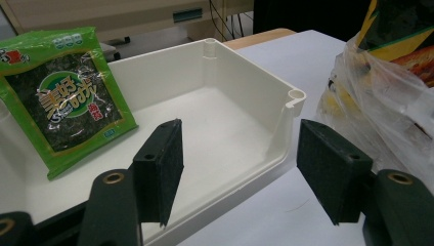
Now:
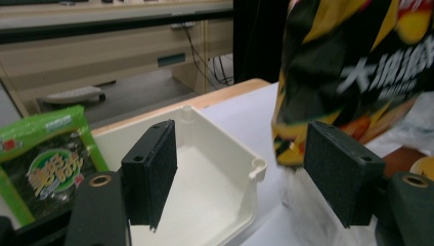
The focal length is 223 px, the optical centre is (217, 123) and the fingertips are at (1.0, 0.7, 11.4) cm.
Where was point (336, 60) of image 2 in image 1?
out of view
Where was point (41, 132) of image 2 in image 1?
[49, 48]
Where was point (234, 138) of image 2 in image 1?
[267, 71]
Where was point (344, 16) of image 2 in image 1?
out of view
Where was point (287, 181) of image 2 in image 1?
[324, 121]
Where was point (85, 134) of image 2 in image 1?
[98, 58]
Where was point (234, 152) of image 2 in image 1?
[265, 86]
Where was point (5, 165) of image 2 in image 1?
[11, 79]
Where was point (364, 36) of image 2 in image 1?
out of view
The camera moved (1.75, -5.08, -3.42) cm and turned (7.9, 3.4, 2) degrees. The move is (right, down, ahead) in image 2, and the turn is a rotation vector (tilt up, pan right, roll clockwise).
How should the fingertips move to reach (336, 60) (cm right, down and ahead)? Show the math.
In image 1: out of view, so can't triangulate
Depth ≈ 14.6 cm
Right of the camera = (x - centre x) * depth / focal length = (336 - 217) * 14.6 / 223 = 7.8 cm
Down from the camera = (y - centre y) * depth / focal length = (60 - 123) * 14.6 / 223 = -4.1 cm
From the fingertips = (right, down, depth) - fingertips = (7.8, -4.1, 14.6) - (1.0, 0.7, 11.4) = (6.8, -4.8, 3.2) cm
Is that point where the fingertips would close? no
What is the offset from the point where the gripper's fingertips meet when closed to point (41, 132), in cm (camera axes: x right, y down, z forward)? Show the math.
In image 1: (49, 48)
Lens distortion: small
Without the rotation = (49, 48) rotated by (-7.9, -3.4, -2) degrees = (32, 84)
Disparity in y = 84 - 132 = -48 px
Pixels from centre = 84 - 123 = -39 px
Depth = (focal length * move down - pixels from centre * move ahead) / disparity = (223 * (-5.08) - (-39) * (-3.42)) / (-48) = (-1132.84 - 133.38) / (-48) = -1266.22 / (-48) = 26.4 cm
Right of the camera ≈ -21.2 cm
Down from the camera ≈ 1.1 cm
From the fingertips = (right, down, depth) - fingertips = (-21.2, 1.1, 26.4) - (1.0, 0.7, 11.4) = (-22.2, 0.4, 15.0) cm
Is that point where the fingertips would close? no
